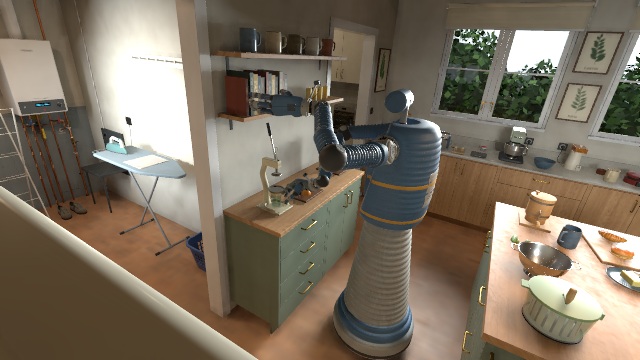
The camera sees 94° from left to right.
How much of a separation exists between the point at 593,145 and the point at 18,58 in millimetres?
6025

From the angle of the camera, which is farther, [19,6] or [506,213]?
[19,6]

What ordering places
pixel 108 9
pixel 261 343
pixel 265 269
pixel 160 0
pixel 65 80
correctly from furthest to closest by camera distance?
1. pixel 65 80
2. pixel 108 9
3. pixel 160 0
4. pixel 261 343
5. pixel 265 269

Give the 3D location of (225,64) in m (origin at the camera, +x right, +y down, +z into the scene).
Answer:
(-0.550, -0.672, 1.740)

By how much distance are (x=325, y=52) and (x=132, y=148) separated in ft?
7.40

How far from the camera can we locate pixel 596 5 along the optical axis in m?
2.92

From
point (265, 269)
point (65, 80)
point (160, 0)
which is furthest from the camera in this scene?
point (65, 80)

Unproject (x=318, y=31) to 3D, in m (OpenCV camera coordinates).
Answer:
(-0.012, -1.224, 2.465)

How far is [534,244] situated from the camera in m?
1.65

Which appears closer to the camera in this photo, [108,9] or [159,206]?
[108,9]

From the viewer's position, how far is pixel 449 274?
9.614 feet

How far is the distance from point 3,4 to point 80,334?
434.9cm

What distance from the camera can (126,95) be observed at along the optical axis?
318.9 centimetres

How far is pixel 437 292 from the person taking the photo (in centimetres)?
269.5

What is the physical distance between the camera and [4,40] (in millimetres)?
2801

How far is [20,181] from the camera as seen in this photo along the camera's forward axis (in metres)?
3.37

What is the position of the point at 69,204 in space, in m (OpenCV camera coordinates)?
(-3.015, 0.295, 3.598)

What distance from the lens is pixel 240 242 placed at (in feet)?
6.70

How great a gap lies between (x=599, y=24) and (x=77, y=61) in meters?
5.65

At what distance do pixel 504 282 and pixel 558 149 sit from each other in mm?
2814

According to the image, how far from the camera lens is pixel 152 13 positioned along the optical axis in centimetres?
259.0

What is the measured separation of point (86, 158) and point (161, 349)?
483.4 cm

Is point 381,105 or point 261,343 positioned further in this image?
point 381,105
